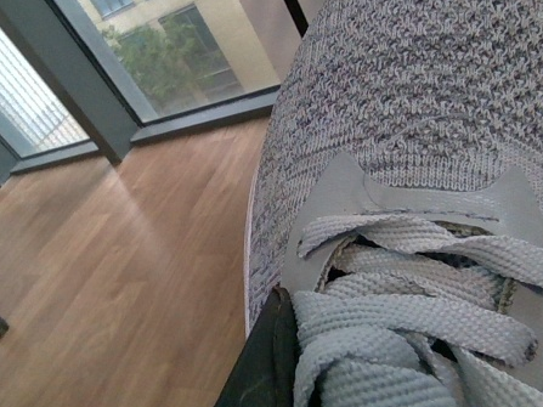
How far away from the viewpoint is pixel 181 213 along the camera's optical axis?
122.9 centimetres

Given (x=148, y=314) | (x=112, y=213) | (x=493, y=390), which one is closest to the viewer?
(x=493, y=390)

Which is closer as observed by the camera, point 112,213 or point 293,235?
point 293,235

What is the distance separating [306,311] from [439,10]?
0.081 meters

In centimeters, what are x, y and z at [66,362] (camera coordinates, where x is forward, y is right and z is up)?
(99.7, -43.0, -33.4)

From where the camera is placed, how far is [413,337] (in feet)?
0.229

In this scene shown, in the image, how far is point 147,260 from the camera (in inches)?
44.93

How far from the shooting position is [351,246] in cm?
8.6

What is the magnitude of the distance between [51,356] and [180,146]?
2.480 feet

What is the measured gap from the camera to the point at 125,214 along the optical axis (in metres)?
1.369

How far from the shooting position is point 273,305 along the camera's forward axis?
0.077 m

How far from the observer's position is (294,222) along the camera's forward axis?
10.3cm

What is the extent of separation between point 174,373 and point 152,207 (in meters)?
0.595

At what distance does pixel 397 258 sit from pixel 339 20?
7.6 cm

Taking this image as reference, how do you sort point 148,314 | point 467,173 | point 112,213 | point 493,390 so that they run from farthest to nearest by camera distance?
1. point 112,213
2. point 148,314
3. point 467,173
4. point 493,390

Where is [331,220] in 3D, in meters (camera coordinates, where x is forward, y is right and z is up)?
(0.088, 0.011, -0.003)

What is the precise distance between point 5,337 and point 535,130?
1.338m

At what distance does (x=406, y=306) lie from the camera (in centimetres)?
7.2

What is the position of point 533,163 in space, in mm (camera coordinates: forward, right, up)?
(103, 55, 8)

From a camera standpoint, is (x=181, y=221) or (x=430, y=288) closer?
(x=430, y=288)

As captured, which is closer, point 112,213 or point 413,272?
point 413,272

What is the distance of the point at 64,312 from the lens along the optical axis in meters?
1.135
